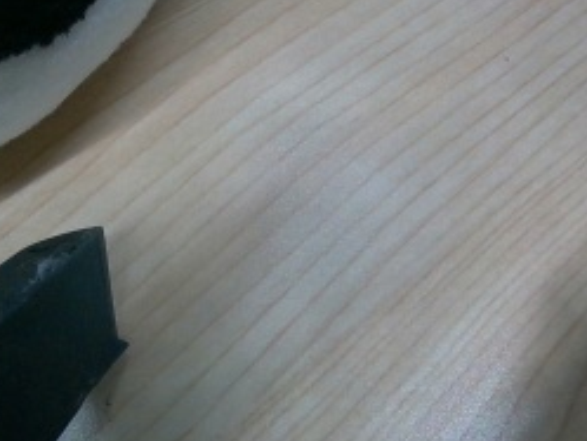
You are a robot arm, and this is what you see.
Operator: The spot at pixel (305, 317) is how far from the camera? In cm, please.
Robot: 9.7 cm
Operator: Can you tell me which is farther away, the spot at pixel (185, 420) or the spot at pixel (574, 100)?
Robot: The spot at pixel (574, 100)
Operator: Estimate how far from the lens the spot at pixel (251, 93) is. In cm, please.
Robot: 12.2 cm
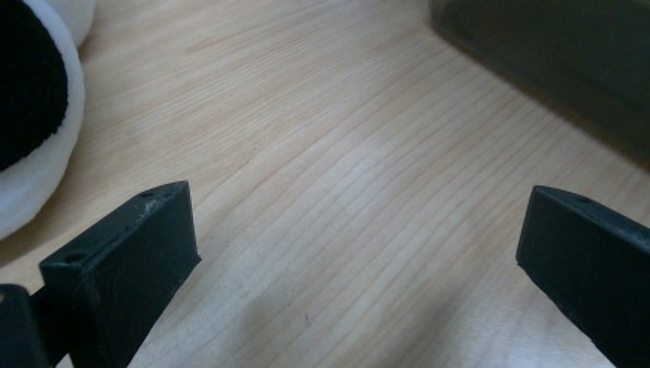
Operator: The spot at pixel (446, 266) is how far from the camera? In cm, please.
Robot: 12.3 cm
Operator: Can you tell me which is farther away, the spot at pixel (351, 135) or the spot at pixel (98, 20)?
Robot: The spot at pixel (98, 20)
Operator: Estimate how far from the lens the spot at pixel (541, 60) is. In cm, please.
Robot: 18.2 cm
